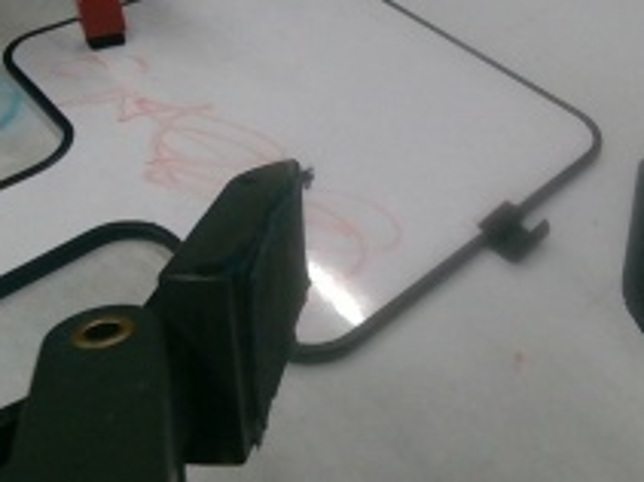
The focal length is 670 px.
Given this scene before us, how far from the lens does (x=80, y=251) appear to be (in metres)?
0.216

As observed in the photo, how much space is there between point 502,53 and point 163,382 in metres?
0.270

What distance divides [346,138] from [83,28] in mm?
119

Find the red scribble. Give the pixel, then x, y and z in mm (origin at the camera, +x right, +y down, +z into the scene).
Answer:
(230,151), at (-32, -33, 245)

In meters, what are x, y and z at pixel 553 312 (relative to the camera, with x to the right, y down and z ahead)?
(0.072, 0.023, 0.202)

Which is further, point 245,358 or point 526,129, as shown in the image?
point 526,129

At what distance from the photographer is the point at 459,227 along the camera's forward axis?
0.220 meters

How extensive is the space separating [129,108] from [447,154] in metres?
0.122

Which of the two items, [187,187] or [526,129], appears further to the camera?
[526,129]

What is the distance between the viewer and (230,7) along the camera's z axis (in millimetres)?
311

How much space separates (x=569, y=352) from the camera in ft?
0.632

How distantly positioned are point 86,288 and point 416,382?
10.2cm

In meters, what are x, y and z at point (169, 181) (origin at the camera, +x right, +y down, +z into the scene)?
(-0.051, -0.021, 0.235)

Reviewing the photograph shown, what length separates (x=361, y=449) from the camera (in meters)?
0.176

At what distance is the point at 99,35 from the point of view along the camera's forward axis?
28.1 centimetres

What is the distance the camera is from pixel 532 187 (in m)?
0.232

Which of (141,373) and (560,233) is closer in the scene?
(141,373)

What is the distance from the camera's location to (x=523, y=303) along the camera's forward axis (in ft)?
0.670
